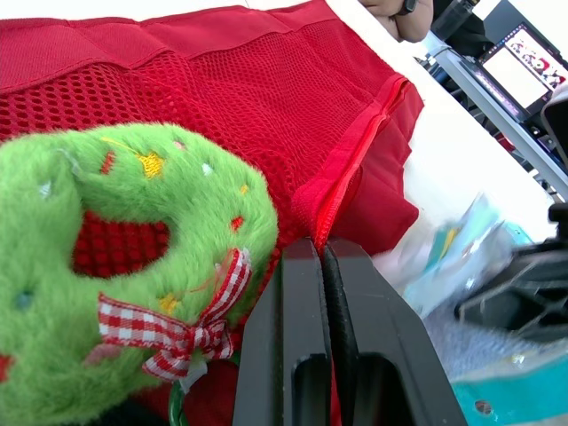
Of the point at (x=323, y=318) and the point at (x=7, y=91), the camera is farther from the point at (x=7, y=91).
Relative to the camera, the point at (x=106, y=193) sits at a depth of 8 cm.
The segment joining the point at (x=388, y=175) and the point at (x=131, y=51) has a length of 18 cm.
